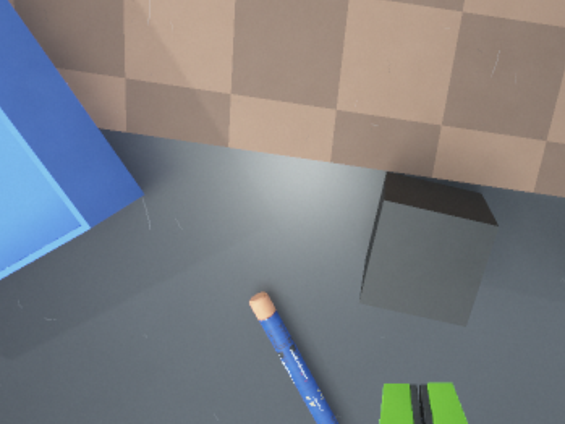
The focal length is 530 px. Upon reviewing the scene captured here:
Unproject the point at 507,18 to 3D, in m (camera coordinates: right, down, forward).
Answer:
(0.102, -0.088, 0.228)

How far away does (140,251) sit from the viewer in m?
0.306

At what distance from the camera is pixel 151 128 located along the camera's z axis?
0.281 meters

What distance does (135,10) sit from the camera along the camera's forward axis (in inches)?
10.39

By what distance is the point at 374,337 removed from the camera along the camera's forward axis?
293 millimetres

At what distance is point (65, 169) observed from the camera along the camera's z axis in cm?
25.1

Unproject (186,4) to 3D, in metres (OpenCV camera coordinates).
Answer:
(-0.042, -0.096, 0.258)

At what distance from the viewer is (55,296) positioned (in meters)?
0.326

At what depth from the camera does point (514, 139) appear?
0.243m

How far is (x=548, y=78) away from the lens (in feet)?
0.758
